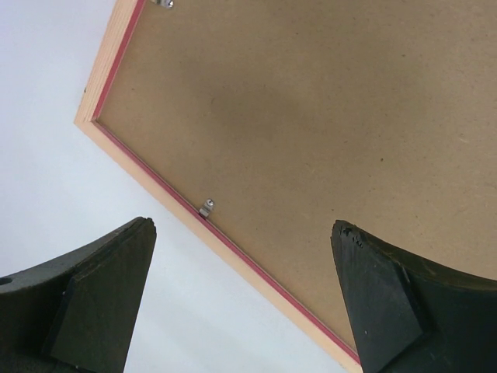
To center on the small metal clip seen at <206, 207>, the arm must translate left.
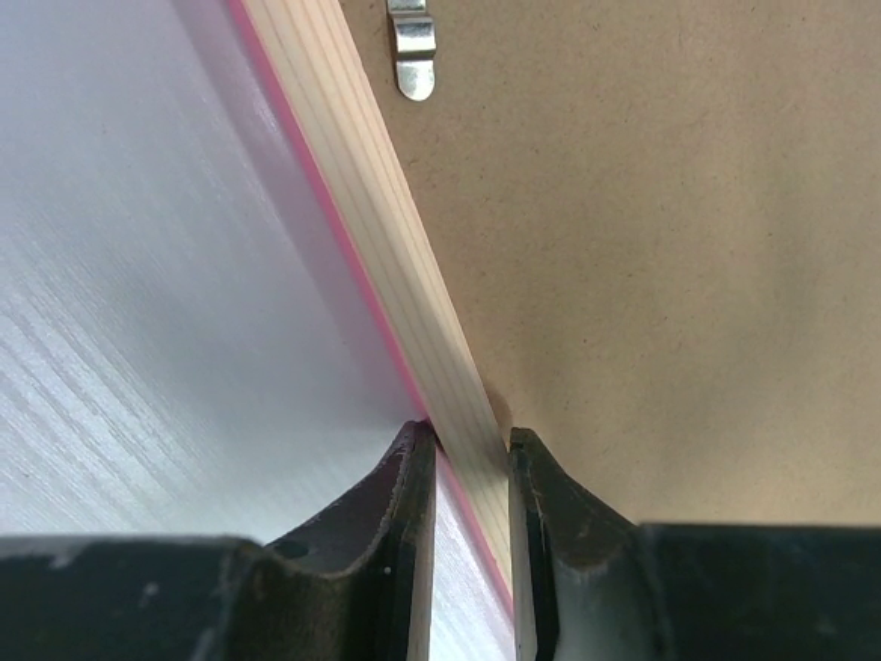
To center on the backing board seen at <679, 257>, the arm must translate right.
